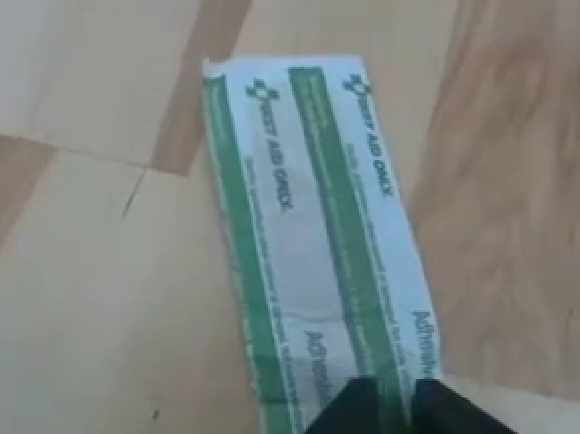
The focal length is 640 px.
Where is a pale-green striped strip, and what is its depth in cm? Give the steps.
Pixel: (318, 275)
Edge pixels: (239, 300), (422, 266)
Apparent span = sqrt((422 - 239)^2 + (300 - 266)^2) = 186 px
Real span: about 3.4 cm
Distance = focal length * real span / apparent span = 640 * 3.4 / 186 = 11.7 cm
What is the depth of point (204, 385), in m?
0.11
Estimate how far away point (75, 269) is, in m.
0.12
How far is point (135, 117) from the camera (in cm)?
13.0
